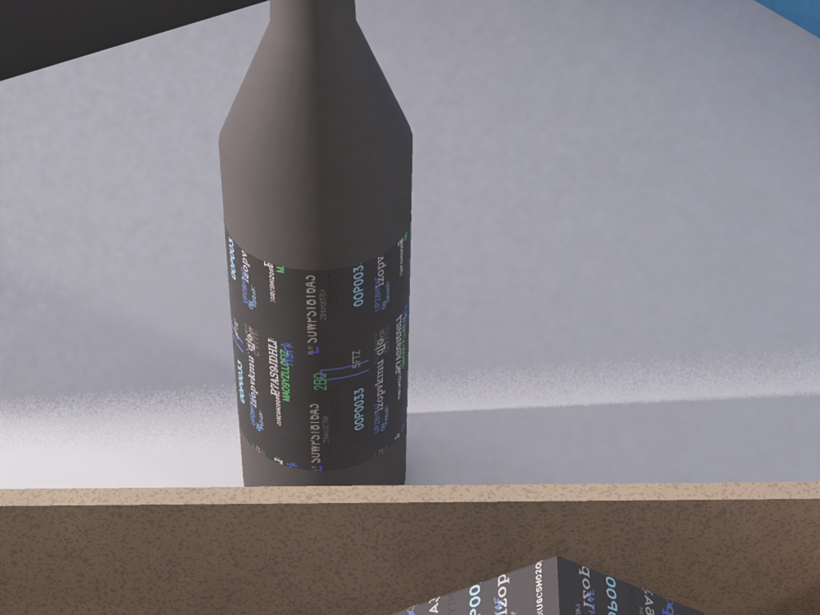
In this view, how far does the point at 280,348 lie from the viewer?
0.633 m

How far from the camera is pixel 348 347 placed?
2.072ft

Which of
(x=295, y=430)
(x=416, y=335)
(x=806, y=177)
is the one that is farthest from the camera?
(x=806, y=177)

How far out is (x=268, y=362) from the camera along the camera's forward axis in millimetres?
641

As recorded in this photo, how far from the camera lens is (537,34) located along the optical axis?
3.440ft

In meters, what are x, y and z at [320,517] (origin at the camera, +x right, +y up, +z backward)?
(-0.028, -0.065, -0.486)

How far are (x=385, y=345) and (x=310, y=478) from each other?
7.5 centimetres

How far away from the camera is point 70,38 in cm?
100.4

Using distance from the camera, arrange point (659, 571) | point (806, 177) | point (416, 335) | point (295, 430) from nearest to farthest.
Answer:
point (659, 571)
point (295, 430)
point (416, 335)
point (806, 177)

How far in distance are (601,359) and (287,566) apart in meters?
0.329

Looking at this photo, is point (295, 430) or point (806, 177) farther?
point (806, 177)

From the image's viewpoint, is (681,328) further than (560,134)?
No

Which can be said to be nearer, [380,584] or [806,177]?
[380,584]

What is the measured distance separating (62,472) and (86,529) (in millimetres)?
247

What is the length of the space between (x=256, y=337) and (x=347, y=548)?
0.162 metres

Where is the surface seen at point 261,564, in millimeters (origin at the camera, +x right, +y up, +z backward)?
(-48, -82, -499)

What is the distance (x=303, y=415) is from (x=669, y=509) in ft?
0.684

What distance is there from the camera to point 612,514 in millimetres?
488

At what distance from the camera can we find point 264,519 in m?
0.485

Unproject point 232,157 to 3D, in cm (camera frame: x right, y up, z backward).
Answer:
(-6.7, 5.7, -59.2)

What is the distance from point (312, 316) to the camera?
0.618m

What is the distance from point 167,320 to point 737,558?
0.393 meters

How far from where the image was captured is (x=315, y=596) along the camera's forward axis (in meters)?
0.509
